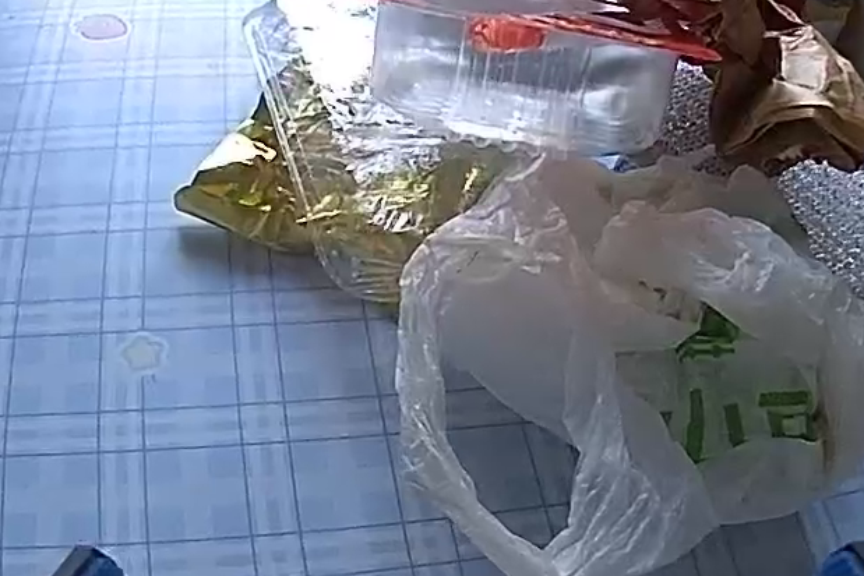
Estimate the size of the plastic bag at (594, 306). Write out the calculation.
Physical span ≈ 13.7 cm
Endpoints: (517, 171), (719, 526)
Apparent span = sqrt((719 - 517)^2 + (526 - 171)^2) = 408 px
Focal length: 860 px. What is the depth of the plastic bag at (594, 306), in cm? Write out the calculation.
Depth = focal length * physical span / apparent span = 860 * 13.7 / 408 = 28.9 cm
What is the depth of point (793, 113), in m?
0.29
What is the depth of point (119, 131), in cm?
36.6
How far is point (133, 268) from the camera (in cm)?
32.4
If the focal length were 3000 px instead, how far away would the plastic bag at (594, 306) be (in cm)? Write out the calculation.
Depth = focal length * physical span / apparent span = 3000 * 13.7 / 408 = 100.7 cm
